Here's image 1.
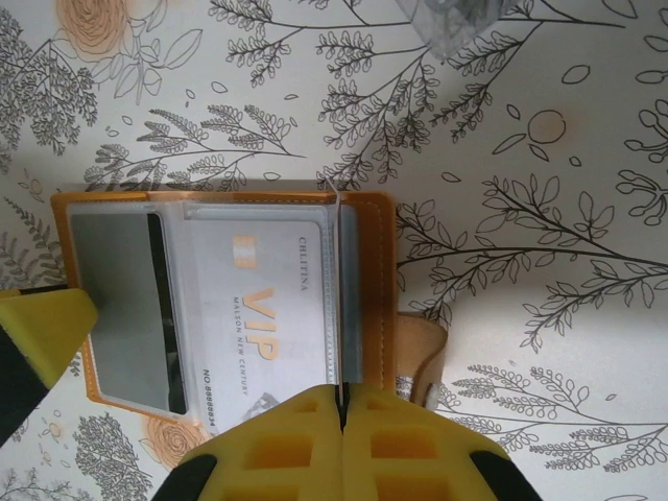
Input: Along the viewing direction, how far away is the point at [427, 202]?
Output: approx. 124 mm
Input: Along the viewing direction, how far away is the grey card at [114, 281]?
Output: approx. 171 mm
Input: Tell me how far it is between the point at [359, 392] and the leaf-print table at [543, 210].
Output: approx. 72 mm
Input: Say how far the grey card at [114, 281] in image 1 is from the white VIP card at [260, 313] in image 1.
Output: approx. 74 mm
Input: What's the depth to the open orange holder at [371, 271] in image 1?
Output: approx. 130 mm
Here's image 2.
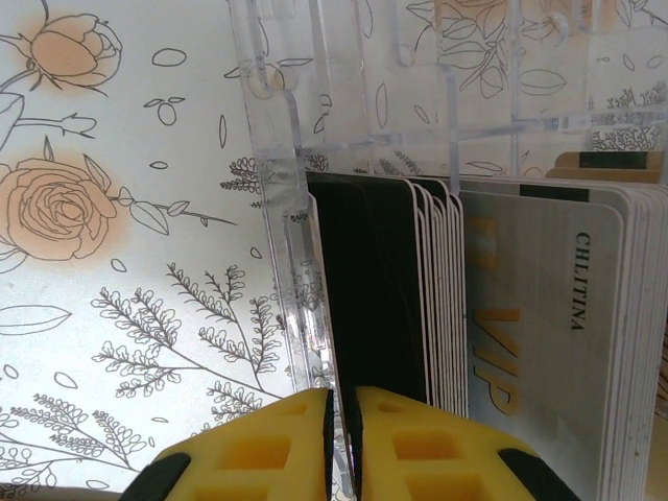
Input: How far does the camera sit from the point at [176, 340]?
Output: approx. 122 mm
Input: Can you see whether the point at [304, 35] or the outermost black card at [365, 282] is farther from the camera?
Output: the point at [304, 35]
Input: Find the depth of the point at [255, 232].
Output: approx. 121 mm
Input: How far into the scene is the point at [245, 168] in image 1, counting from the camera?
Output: approx. 147 mm
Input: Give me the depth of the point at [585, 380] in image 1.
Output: approx. 118 mm
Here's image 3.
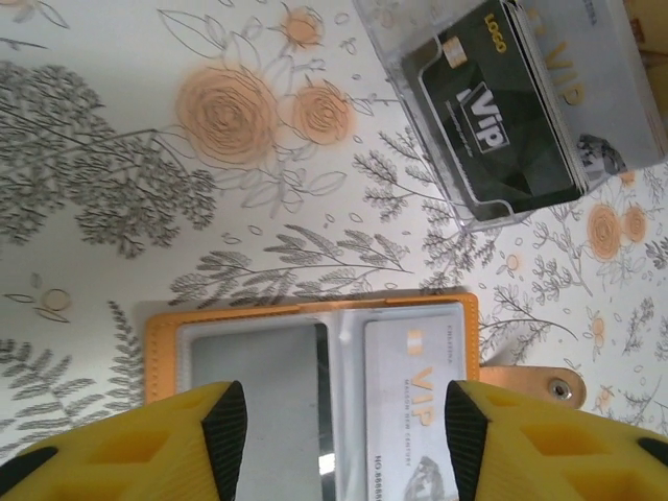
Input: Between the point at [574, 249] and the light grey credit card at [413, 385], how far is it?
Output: approx. 157 mm
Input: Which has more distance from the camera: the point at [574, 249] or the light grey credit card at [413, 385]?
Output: the point at [574, 249]
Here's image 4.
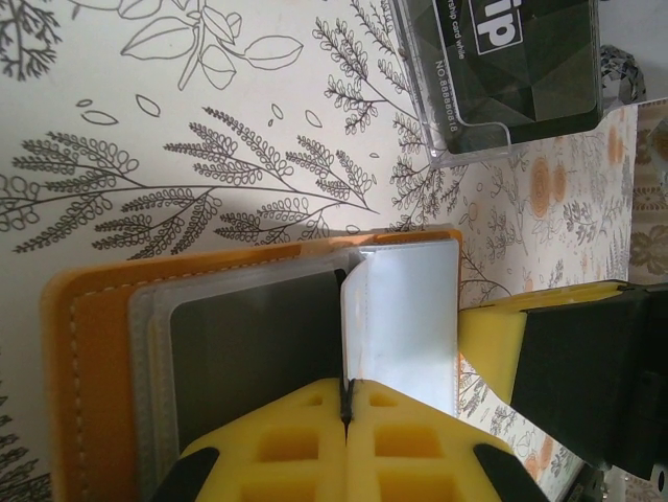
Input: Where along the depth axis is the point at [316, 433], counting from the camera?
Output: approx. 68 mm
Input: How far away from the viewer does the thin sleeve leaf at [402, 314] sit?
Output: approx. 143 mm
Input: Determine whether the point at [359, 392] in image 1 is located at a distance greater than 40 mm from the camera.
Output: yes
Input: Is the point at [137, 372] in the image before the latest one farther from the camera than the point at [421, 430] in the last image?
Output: yes
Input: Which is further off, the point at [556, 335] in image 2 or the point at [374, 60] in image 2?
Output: the point at [374, 60] in image 2
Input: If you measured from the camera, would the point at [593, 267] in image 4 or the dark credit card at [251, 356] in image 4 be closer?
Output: the dark credit card at [251, 356] in image 4
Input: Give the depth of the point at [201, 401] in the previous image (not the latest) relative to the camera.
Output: approx. 80 mm
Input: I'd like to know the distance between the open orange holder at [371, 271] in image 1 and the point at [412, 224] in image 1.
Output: approx. 20 mm
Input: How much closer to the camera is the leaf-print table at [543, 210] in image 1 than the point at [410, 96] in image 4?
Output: 41 mm
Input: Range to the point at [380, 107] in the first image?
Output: approx. 124 mm
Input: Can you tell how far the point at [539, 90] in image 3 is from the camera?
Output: approx. 167 mm
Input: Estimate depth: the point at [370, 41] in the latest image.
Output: approx. 136 mm
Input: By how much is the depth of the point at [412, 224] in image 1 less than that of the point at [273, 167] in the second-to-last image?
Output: 43 mm
